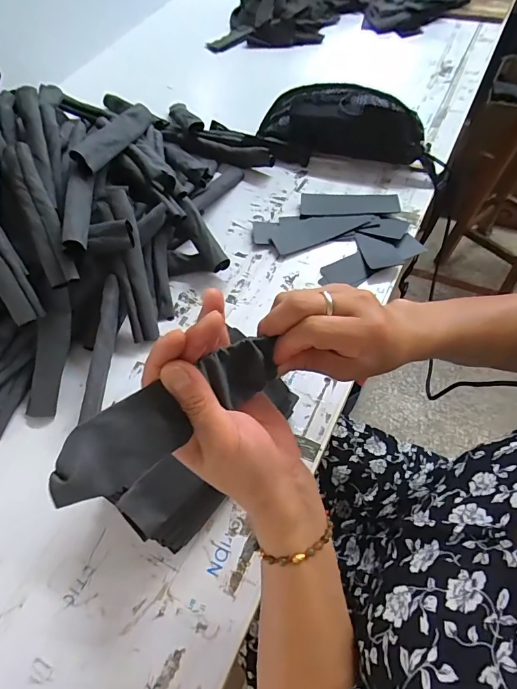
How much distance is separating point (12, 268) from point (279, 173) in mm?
449

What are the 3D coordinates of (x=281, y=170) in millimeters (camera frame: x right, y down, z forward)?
(39, -301, 721)

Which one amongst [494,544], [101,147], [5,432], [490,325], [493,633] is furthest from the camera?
[101,147]

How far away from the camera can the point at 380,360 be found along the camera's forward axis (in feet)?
0.974

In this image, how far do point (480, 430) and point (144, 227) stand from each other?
3.772 feet

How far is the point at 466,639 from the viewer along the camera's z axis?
23.1cm

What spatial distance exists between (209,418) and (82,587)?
0.272 metres

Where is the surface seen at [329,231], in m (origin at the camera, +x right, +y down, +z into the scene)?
(0.106, -0.169, 0.621)

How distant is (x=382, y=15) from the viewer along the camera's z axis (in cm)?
95.2

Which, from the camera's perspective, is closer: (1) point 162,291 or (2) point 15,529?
(2) point 15,529

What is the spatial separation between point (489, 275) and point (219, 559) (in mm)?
1690

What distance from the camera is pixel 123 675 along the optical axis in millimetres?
358

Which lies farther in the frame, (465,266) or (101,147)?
(465,266)

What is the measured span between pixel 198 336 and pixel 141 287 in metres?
0.314

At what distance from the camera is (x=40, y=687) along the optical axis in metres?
0.358

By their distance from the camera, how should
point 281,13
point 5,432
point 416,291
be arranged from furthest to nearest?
point 416,291 → point 281,13 → point 5,432

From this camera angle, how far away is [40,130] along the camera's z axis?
53.7 cm

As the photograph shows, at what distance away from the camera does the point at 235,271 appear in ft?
1.985

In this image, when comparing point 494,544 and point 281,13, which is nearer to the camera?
point 494,544

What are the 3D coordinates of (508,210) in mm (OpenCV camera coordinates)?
(906, -484, 1509)

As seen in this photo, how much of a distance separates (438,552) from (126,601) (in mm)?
282

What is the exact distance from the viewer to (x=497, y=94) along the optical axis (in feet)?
4.396

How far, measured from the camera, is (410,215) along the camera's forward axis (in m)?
0.634
